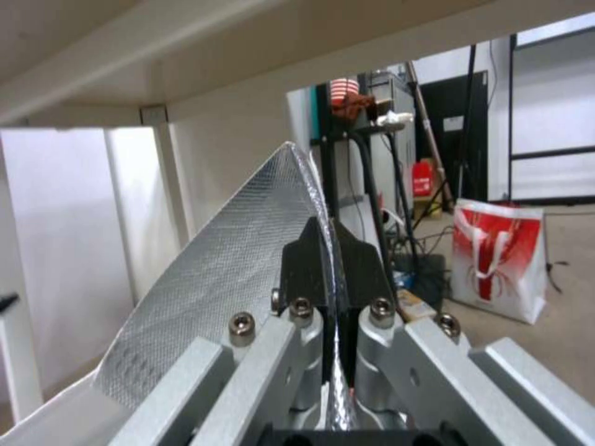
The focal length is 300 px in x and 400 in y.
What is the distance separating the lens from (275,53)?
0.63 metres

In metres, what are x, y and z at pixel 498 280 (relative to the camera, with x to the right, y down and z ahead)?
(0.751, 0.154, 1.106)

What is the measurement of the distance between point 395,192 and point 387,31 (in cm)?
136.9

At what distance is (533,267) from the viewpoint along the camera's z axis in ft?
3.46

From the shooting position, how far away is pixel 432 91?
8.447ft

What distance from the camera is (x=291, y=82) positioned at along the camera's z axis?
2.613ft

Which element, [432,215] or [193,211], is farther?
[432,215]

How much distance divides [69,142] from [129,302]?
0.59 metres

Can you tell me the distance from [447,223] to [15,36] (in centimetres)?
235.2

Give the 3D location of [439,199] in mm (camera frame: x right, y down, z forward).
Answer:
(1206, -163, 2520)

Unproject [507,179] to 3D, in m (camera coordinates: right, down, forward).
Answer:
(1.769, -0.285, 2.493)

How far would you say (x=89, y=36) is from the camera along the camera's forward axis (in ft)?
1.43

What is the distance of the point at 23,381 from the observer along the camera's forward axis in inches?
28.87

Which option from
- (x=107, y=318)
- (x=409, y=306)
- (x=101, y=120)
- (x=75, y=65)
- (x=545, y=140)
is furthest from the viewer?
(x=545, y=140)

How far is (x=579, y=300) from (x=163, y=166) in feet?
5.40

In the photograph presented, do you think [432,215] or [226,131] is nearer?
[226,131]

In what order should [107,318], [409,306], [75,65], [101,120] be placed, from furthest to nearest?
1. [107,318]
2. [409,306]
3. [101,120]
4. [75,65]

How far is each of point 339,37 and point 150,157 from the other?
0.96 m

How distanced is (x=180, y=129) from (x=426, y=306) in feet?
3.41

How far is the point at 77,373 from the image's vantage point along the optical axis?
3.953ft

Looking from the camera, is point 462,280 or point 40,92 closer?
point 40,92

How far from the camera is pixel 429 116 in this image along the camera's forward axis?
103.46 inches

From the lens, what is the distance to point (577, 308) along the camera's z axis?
3.709 feet
